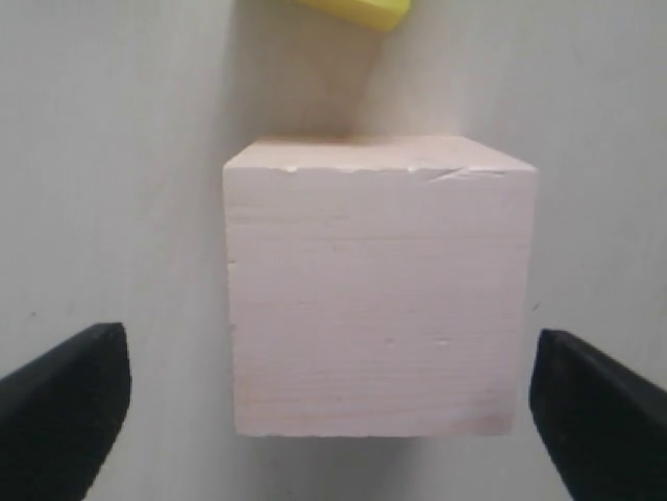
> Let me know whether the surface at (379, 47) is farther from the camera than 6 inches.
yes
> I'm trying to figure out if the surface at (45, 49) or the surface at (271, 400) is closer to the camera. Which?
surface at (271, 400)
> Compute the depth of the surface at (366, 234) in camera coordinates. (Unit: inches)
5.3
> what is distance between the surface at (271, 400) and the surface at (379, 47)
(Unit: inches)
5.2
